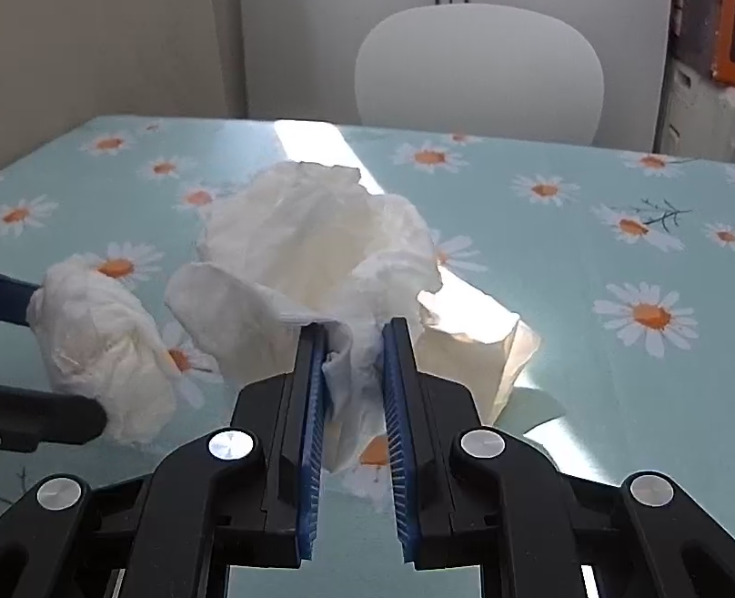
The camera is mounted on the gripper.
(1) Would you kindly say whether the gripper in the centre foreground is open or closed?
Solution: Partly open.
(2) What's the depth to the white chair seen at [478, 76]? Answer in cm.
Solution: about 79.3 centimeters
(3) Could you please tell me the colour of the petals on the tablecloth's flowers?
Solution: White.
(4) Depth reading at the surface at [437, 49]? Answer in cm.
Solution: about 79.8 centimeters
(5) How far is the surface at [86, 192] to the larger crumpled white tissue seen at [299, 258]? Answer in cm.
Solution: about 34.1 centimeters
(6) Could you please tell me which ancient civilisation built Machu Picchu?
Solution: The Inca.
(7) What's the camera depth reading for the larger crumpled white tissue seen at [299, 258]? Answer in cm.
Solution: about 13.3 centimeters
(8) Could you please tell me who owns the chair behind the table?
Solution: Sorry, the photo can't tell.
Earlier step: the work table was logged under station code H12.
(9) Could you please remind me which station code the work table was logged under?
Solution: The work table was logged under station code H12.
